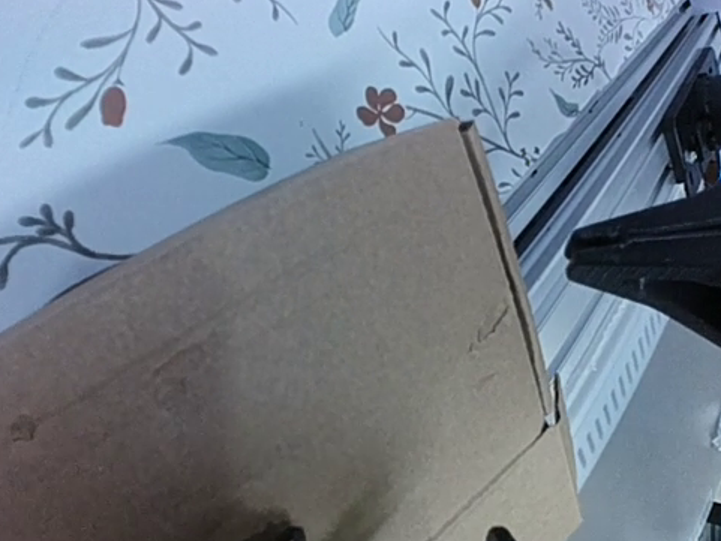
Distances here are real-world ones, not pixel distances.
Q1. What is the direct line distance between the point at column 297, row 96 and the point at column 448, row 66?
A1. Around 6.9 cm.

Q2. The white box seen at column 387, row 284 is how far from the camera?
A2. I don't see a white box.

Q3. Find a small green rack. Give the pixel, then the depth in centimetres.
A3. This photo doesn't show any small green rack.

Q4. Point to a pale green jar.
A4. This image doesn't seem to have a pale green jar in it.

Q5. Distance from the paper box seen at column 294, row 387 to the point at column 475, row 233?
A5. Around 5.6 cm.

